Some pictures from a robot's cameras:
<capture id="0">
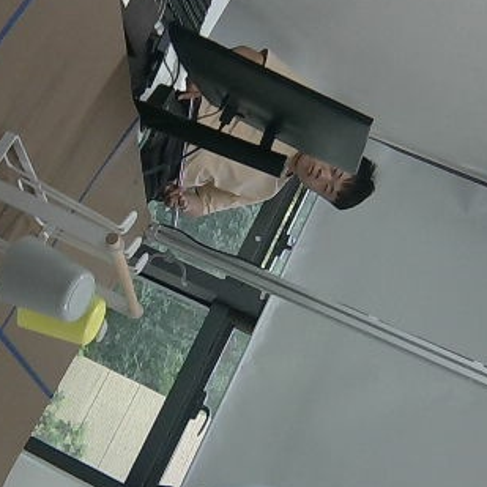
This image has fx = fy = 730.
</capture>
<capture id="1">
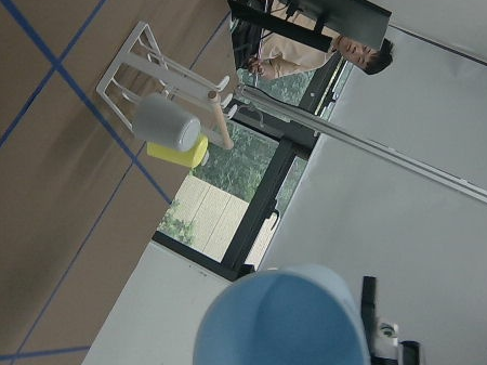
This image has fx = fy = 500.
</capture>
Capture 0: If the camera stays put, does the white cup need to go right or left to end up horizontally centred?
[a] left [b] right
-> [b]
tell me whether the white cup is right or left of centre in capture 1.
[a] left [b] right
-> [a]
